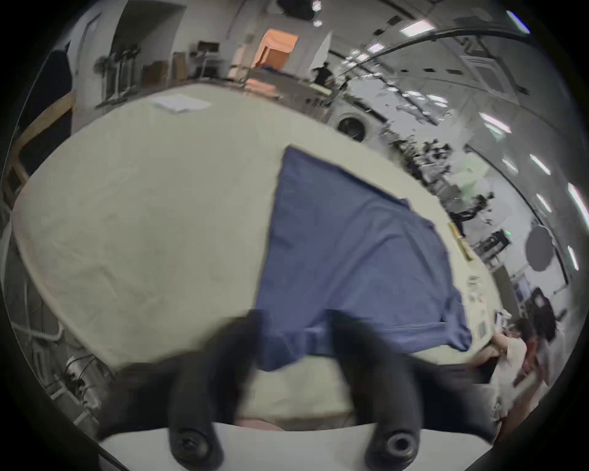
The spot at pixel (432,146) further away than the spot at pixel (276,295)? Yes.
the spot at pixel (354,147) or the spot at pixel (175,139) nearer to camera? The spot at pixel (175,139).
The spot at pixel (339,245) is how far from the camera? Approx. 28.2 cm.
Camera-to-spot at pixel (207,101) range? Approx. 41.1 cm.
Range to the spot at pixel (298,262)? Approx. 23.2 cm.
